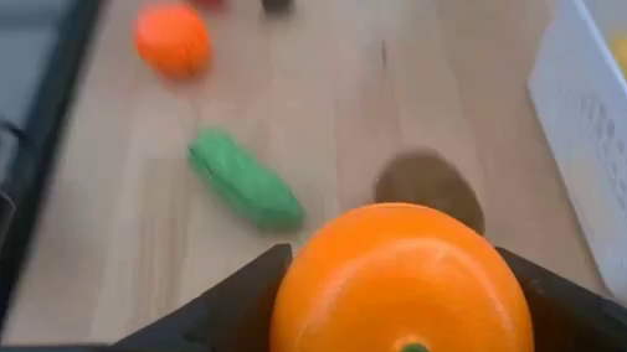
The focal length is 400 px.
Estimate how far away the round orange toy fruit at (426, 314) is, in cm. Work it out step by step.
Physical size ~ 4.7 cm
Endpoints: (273, 314), (528, 314)
Size in pixels = 528 - 273 = 255 px
Distance from the camera = focal length * physical size / size in pixels = 400 * 4.7 / 255 = 7.4 cm
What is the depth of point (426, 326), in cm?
6.9
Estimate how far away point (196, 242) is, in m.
0.24
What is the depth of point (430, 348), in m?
0.07
